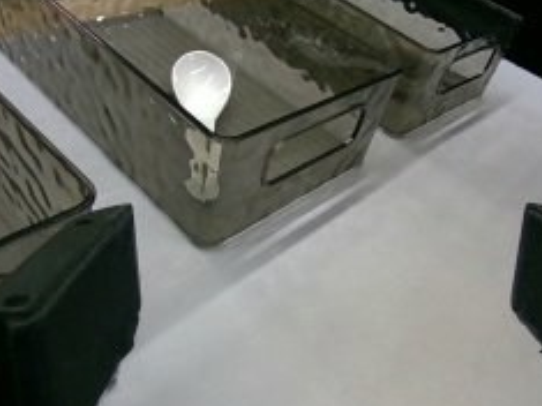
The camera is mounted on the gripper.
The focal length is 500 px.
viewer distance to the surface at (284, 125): 242 mm
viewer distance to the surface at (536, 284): 88 mm
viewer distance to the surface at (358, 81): 335 mm
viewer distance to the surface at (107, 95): 278 mm
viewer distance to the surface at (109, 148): 301 mm
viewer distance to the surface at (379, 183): 343 mm
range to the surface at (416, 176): 357 mm
